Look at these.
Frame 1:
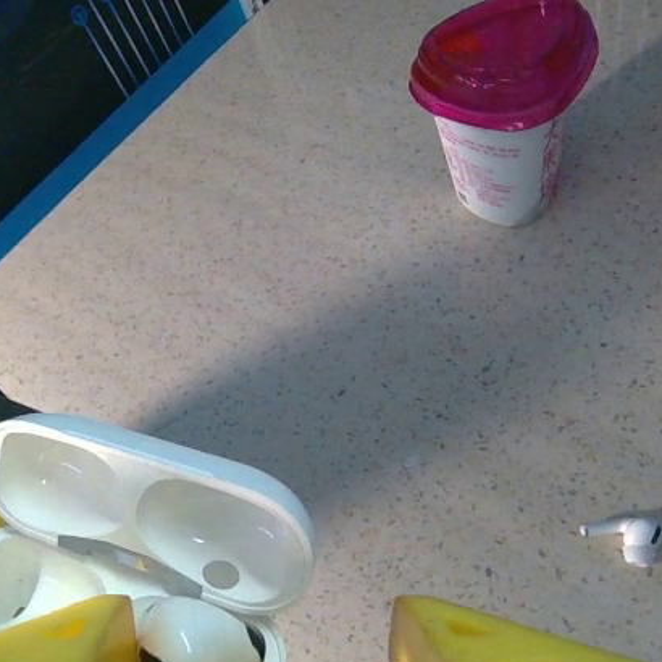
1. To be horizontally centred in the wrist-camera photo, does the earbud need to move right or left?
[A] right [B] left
[A] right
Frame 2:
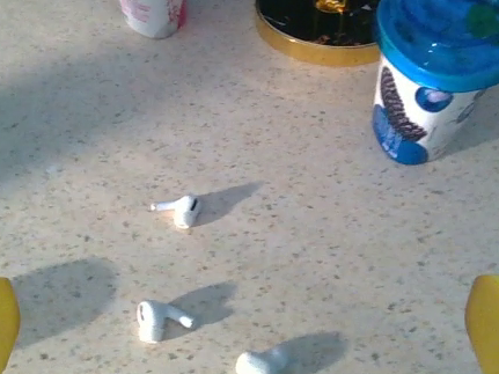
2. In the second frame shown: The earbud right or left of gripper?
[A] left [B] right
[A] left
